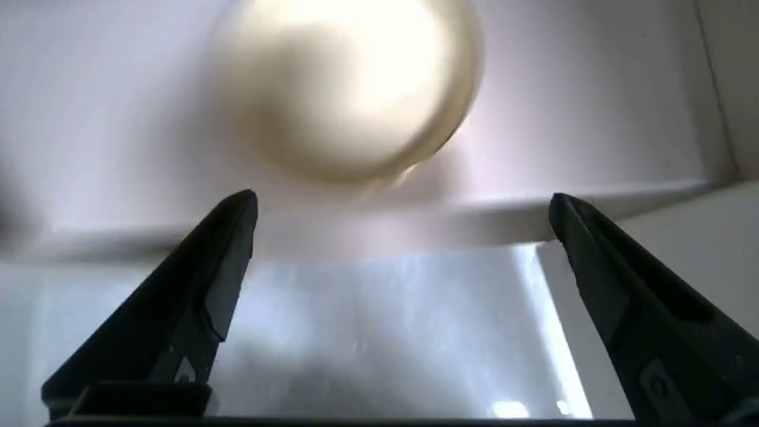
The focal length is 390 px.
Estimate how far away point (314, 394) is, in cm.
62.3
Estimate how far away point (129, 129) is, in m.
0.277
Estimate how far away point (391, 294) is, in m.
0.628
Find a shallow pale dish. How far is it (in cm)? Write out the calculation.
Location: (351, 76)
Edge pixels: (228, 90), (476, 90)
Span in the image = 476 - 228 = 248 px
True span ≈ 17.2 cm
Depth = focal length · true span / span in the image = 390 · 17.2 / 248 = 27.0 cm
